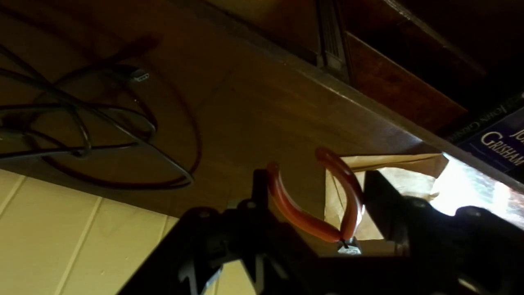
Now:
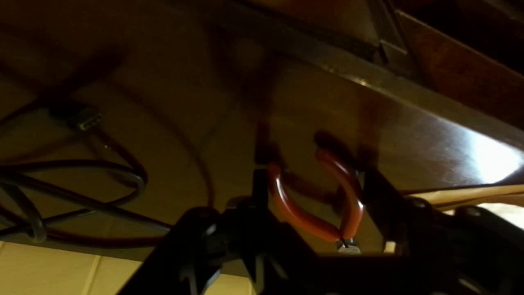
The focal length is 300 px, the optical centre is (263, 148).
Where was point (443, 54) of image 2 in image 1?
[379, 67]
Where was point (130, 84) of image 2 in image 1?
[161, 59]
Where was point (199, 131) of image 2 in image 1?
[200, 96]
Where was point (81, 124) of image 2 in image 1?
[136, 78]
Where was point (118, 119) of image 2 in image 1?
[146, 81]
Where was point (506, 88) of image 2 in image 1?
[424, 97]
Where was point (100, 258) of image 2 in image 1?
[102, 200]
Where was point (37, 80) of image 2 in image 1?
[100, 49]
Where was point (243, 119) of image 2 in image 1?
[230, 91]
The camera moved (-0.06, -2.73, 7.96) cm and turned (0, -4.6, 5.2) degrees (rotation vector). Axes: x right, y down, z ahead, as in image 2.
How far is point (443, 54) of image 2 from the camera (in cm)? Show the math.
Match in image 1: (379, 67)
Lens distortion: small
With the camera's turn undone = (379, 67) rotated by (0, 4.6, -5.2) degrees = (399, 53)
Disparity in x = 399 − 443 = -44 px
Pixels from centre = 399 − 263 = 136 px
Depth = (focal length × move right − pixels from centre × move ahead) / disparity = (300 × (-0.06) − 136 × 7.96) / (-44) = (-18 − 1082.56) / (-44) = -1100.56 / (-44) = 25.0 cm
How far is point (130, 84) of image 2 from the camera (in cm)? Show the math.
Match in image 1: (161, 59)
Lens distortion: small
With the camera's turn undone = (161, 59) rotated by (0, 4.6, -5.2) degrees = (180, 69)
Disparity in x = 180 − 130 = 50 px
Pixels from centre = 180 − 263 = -83 px
Depth = (focal length × move right − pixels from centre × move ahead) / disparity = (300 × (-0.06) − (-83) × 7.96) / 50 = (-18 − (-660.68)) / 50 = 642.68 / 50 = 12.9 cm
